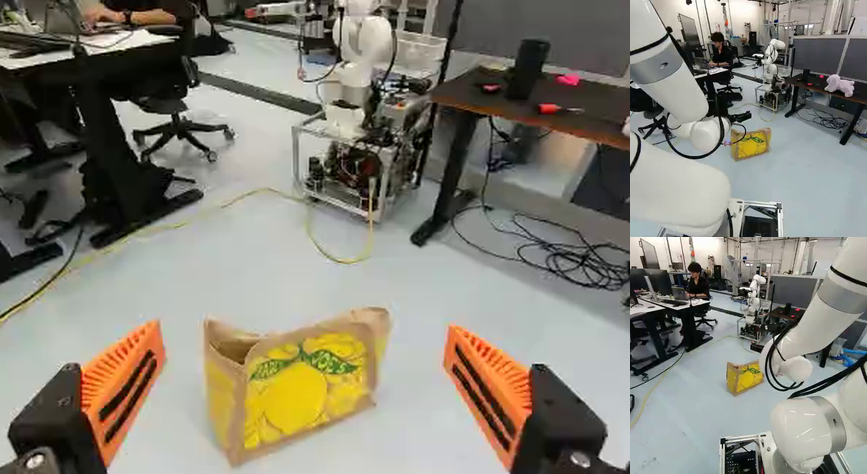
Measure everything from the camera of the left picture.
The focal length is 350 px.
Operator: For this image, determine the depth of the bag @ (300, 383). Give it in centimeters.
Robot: Approx. 90.2 centimeters
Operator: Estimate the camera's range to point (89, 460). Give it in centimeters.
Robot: Approx. 11.1 centimeters
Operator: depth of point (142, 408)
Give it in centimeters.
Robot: Approx. 97.4 centimeters
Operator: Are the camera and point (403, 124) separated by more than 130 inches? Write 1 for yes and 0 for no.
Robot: 0
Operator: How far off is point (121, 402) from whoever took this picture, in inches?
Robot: Approx. 5.2 inches
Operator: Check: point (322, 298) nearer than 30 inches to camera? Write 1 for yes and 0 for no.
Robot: 0
